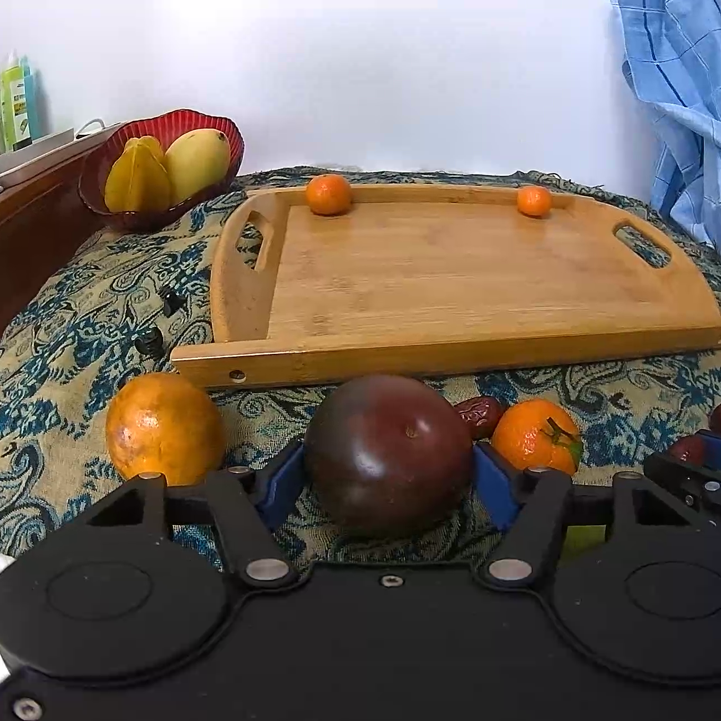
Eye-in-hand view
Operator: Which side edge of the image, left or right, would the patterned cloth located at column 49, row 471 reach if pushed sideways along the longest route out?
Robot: right
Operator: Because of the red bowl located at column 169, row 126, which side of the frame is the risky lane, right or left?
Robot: left
